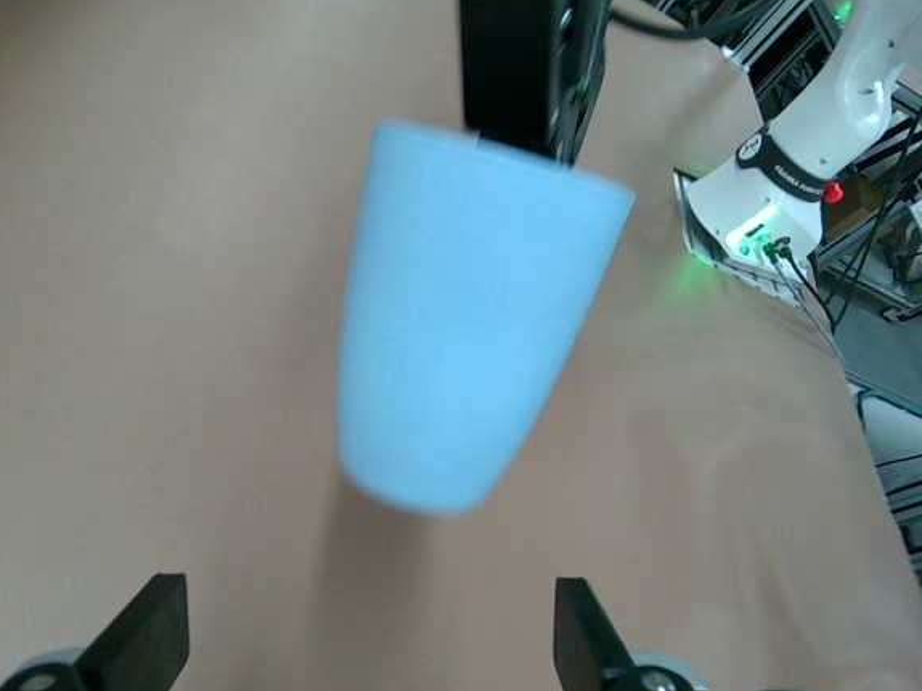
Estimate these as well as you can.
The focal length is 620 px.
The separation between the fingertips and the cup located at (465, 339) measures 3 inches.
